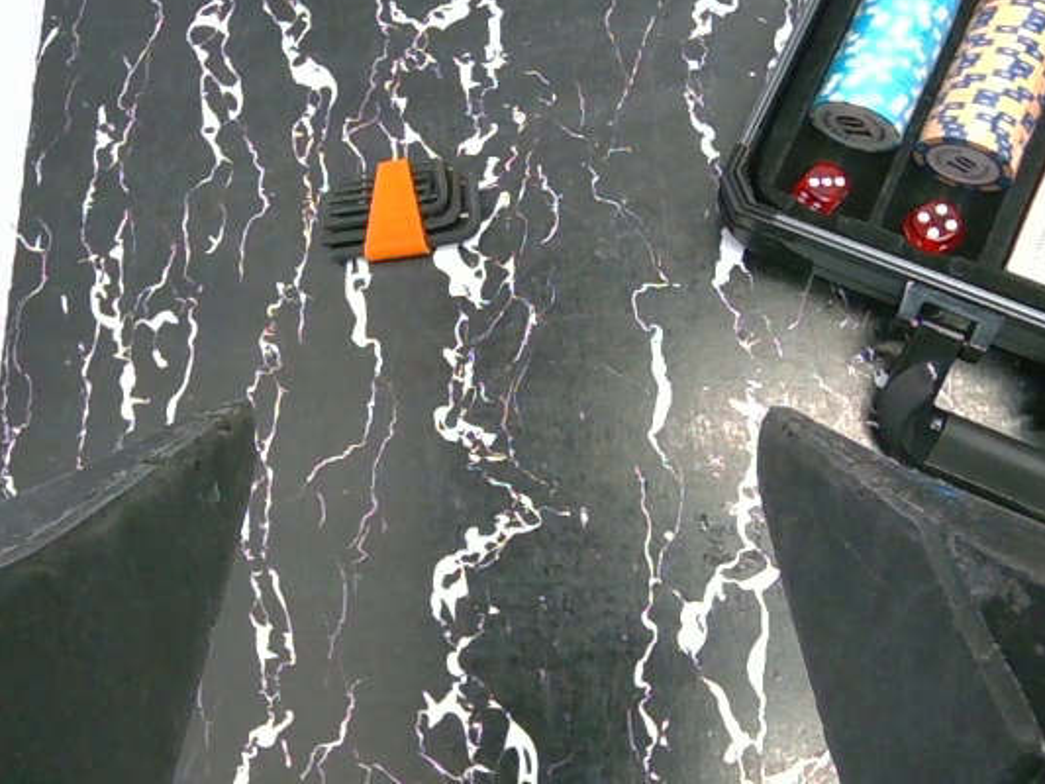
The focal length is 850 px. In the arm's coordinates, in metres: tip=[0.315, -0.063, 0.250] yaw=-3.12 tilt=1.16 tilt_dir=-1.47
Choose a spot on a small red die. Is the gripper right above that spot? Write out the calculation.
Small red die: pixel (822, 187)
Spot straight below the gripper: (614, 507)
Gap right in the picture ~ 0.094 m
Gap up in the picture ~ 0.128 m
Picture right, in the arm's axes = (cos(yaw), sin(yaw)) = (cos(-3.12), sin(-3.12)) = (-1.000, -0.022)
Picture up, in the arm's axes = (-sin(yaw), cos(yaw)) = (0.022, -1.000)
Move = gap right * picture right + gap up * picture up = 0.094 * (-1.000, -0.022) + 0.128 * (0.022, -1.000) = (-0.091, -0.130) m
Goal = tip + move = (0.315, -0.063) + (-0.091, -0.130) = (0.224, -0.193) m
Length of the move = sqrt((-0.091)**2 + (-0.130)**2) = 0.159 m
Lined up (within 0.02 m)? 0.159 >= 0.02, so no
